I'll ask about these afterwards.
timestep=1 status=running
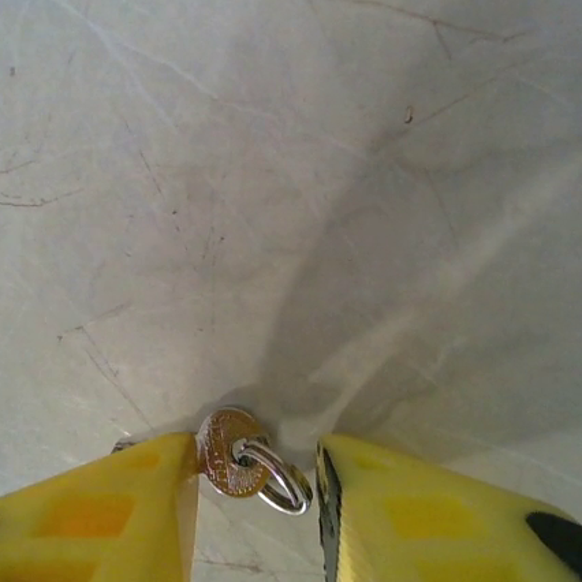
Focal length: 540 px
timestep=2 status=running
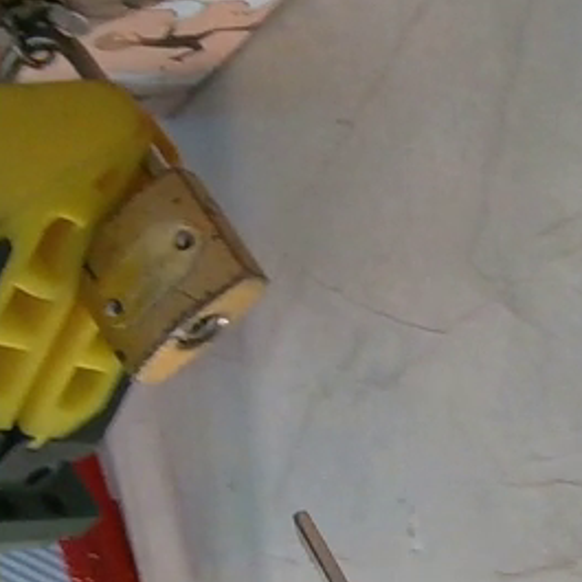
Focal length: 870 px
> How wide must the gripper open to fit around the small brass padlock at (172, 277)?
1.2 inches
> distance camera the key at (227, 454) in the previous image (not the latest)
3.7 inches
